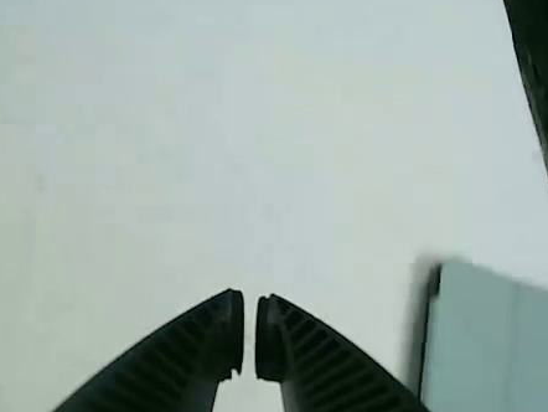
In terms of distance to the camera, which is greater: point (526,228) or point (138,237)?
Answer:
Point (526,228).
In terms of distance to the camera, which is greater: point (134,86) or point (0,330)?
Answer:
Point (134,86).
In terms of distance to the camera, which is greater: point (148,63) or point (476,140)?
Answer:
Point (476,140).
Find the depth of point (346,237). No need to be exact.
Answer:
36 cm.
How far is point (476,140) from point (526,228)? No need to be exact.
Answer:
7 cm.
